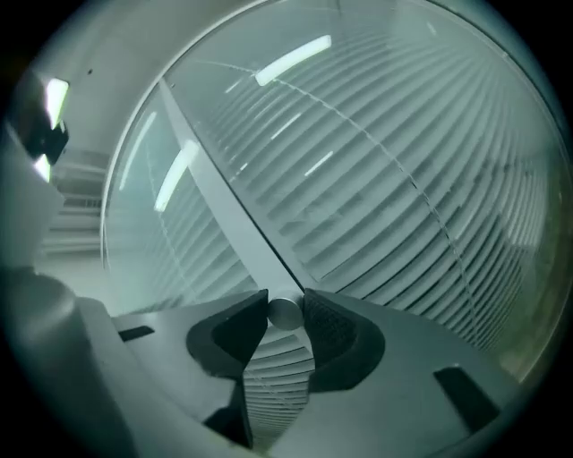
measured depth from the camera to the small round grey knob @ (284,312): 3.9 in
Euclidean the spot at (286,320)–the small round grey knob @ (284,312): 0.3 in
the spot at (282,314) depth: 3.9 in
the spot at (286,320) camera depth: 3.9 in
